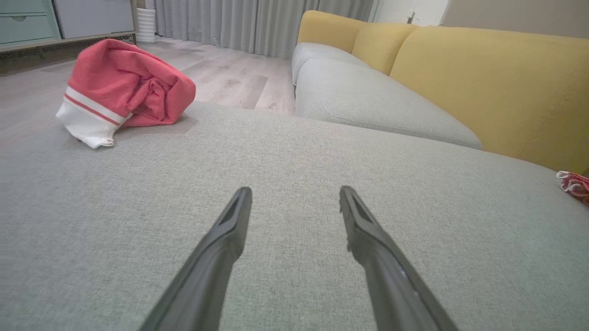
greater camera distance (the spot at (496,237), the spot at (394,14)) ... spot at (394,14)
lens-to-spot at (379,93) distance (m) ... 0.807
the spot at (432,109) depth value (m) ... 0.824
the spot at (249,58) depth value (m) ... 2.947
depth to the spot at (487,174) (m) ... 0.359
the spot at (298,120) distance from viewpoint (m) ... 0.428
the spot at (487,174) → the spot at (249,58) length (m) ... 3.152
